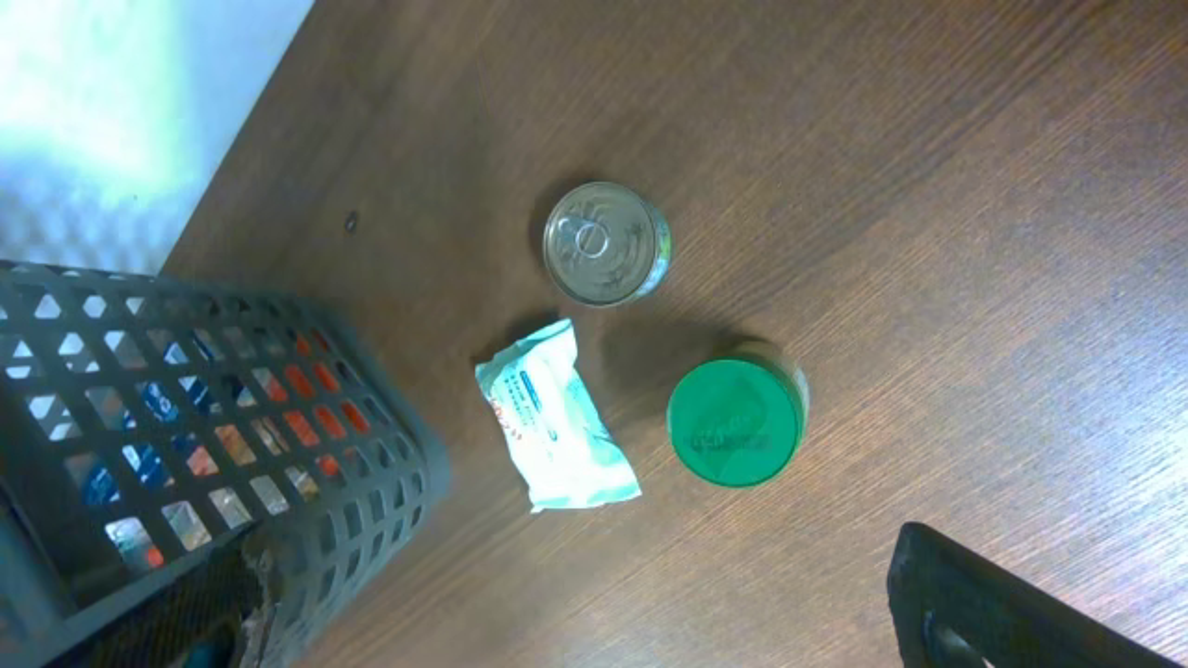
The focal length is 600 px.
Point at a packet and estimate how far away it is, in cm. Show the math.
Pixel: (567, 455)
Edge pixels: (520, 341), (589, 508)
Span in the image = sqrt((589 - 520)**2 + (508 - 341)**2) = 181 px
Actual span ~ 11.7 cm
Distance = focal length * actual span / span in the image = 600 * 11.7 / 181 = 38.8 cm
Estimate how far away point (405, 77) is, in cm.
45.0
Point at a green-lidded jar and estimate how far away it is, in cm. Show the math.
Pixel: (739, 398)
Edge pixels: (714, 359), (770, 477)
Span in the image = sqrt((770 - 714)**2 + (477 - 359)**2) = 131 px
Actual span ~ 6.3 cm
Distance = focal length * actual span / span in the image = 600 * 6.3 / 131 = 28.9 cm
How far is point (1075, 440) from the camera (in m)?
0.31
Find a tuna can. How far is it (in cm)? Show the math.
Pixel: (607, 238)
Edge pixels: (544, 244), (671, 244)
Span in the image = 671 - 544 = 127 px
Actual span ~ 7.9 cm
Distance = focal length * actual span / span in the image = 600 * 7.9 / 127 = 37.3 cm
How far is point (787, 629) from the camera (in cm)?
38.0
